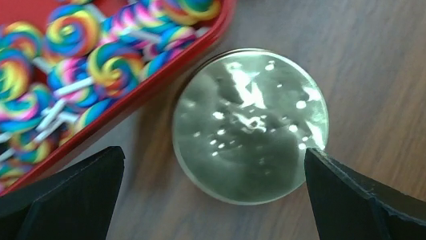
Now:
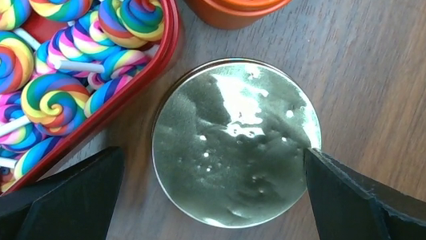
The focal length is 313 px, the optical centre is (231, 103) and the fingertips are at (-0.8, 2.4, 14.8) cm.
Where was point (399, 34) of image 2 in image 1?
[417, 6]
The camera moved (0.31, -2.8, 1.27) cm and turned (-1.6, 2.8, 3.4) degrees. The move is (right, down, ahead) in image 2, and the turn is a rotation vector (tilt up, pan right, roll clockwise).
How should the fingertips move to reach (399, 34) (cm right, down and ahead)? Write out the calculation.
Match in image 1: (417, 6)
Lens distortion: small
Without the rotation = (417, 6) rotated by (1.6, -2.8, -3.4) degrees = (392, -11)
Parallax in y = -11 - 34 = -45 px
Pixels from centre = -11 - 103 = -114 px
Depth = (focal length * move down - pixels from centre * move ahead) / parallax = (313 * (-2.8) - (-114) * 1.27) / (-45) = (-876.4 - (-144.78)) / (-45) = -731.62 / (-45) = 16.3 cm
Right of the camera = (x - centre x) * depth / focal length = (399 - 231) * 16.3 / 313 = 8.7 cm
Down from the camera = (y - centre y) * depth / focal length = (34 - 103) * 16.3 / 313 = -3.6 cm
Offset = (right, down, depth) - fingertips = (8.7, -3.6, 16.3) - (-0.8, 2.4, 14.8) = (9.5, -6.0, 1.5) cm
Between the fingers? no
